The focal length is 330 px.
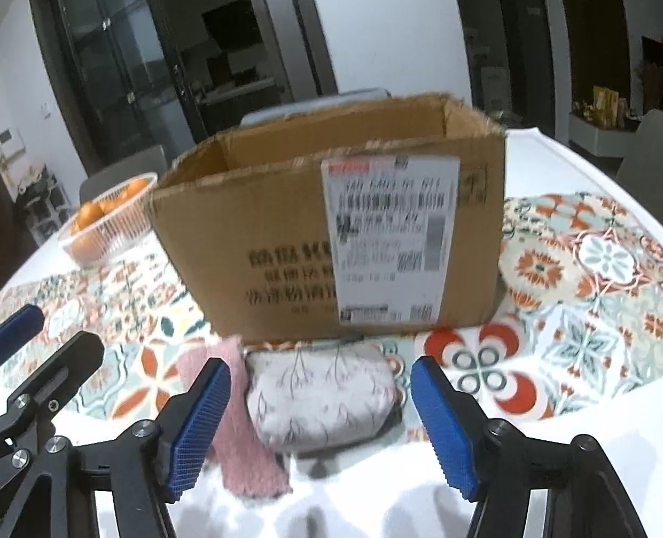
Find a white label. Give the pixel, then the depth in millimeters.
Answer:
(390, 238), 194 millimeters

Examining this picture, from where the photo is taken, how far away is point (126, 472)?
0.06 meters

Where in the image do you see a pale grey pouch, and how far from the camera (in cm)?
[320, 395], 18.6 cm

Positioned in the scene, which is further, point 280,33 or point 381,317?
point 280,33

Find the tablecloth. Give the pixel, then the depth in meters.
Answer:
(598, 270), 0.247 meters

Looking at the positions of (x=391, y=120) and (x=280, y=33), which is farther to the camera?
(x=280, y=33)

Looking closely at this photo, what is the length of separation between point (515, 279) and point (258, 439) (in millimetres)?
250

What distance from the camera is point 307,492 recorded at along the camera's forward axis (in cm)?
16.9

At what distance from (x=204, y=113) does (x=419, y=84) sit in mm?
2727

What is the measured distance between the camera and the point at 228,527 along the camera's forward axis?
0.501 ft

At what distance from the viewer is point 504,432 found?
0.07 metres

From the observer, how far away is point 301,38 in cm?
121.6

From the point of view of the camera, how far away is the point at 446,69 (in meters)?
1.17

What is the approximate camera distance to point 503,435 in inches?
2.73

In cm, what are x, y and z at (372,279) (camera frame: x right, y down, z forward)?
(2.7, 0.7, 21.6)

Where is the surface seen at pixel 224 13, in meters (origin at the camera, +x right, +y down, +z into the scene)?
(-1.096, -2.723, 2.569)

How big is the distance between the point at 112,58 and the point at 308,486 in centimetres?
205.4

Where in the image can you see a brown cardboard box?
(331, 227)

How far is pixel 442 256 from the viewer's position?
0.20 metres

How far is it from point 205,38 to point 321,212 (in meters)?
3.82

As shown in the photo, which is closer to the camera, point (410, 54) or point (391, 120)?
point (391, 120)
